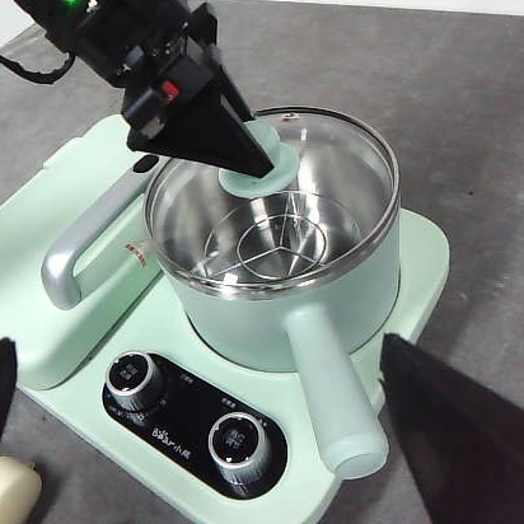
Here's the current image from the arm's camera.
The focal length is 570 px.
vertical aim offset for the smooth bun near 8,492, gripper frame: down 235 mm
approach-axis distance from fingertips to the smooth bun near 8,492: 185 mm
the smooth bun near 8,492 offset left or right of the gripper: left 126 mm
